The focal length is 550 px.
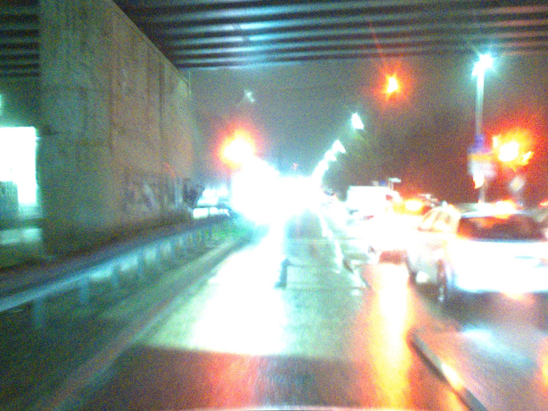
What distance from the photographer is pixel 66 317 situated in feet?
20.8

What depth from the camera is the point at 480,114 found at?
3898 cm

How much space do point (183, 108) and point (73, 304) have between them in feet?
32.2

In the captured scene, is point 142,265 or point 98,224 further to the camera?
point 142,265

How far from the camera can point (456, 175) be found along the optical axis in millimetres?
40040

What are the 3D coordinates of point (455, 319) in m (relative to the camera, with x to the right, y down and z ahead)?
(2.36, 1.42, 7.19)

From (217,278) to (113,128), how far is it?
3.15 metres

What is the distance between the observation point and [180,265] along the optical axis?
10790 millimetres

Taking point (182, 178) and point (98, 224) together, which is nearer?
point (98, 224)

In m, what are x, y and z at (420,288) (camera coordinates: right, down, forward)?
(2.47, 1.34, 9.29)

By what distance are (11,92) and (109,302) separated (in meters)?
58.2

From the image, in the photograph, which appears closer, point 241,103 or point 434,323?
point 434,323

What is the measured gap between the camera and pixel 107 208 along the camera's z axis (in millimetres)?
9582

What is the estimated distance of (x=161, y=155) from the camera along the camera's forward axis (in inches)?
521

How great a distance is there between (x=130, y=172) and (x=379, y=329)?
617cm

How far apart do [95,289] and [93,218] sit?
1607 mm

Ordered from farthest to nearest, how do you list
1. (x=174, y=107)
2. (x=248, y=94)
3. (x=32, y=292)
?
(x=248, y=94) > (x=174, y=107) > (x=32, y=292)

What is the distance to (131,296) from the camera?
7576 mm

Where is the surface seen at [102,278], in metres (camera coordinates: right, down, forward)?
(-2.85, 1.16, 9.27)

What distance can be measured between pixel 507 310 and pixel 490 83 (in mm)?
34802

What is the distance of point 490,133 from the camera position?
129 ft

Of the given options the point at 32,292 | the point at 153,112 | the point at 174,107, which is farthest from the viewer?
the point at 174,107

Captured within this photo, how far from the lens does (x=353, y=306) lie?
7906 millimetres
